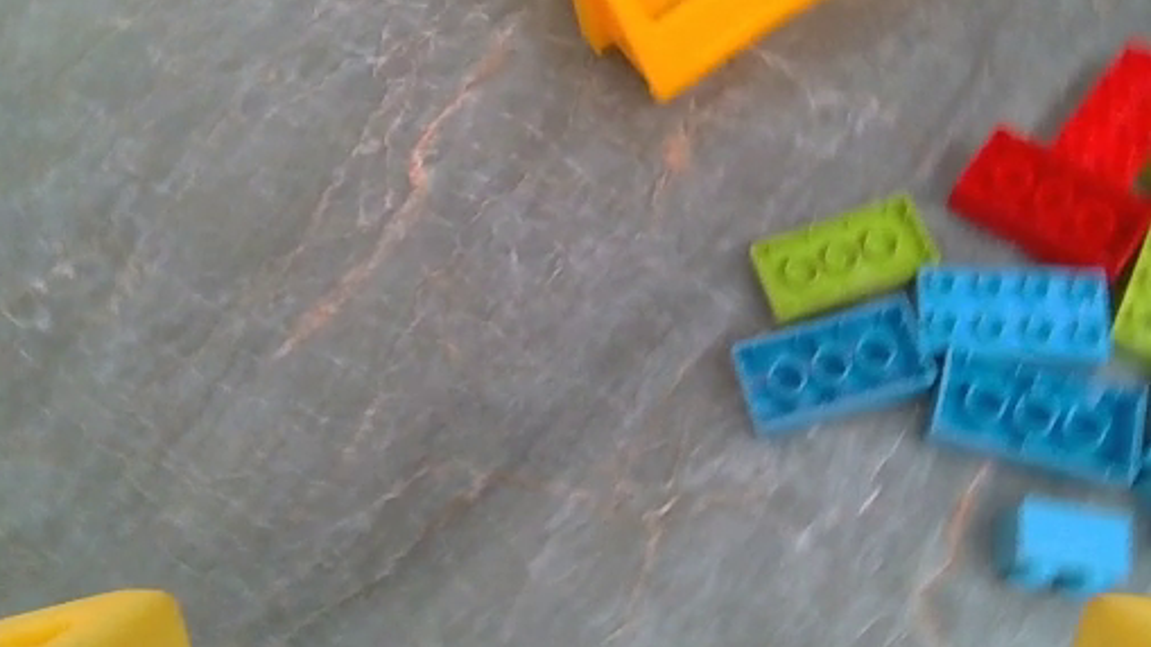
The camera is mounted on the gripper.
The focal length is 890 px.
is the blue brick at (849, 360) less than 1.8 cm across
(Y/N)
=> N
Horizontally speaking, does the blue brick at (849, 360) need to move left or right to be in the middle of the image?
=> left
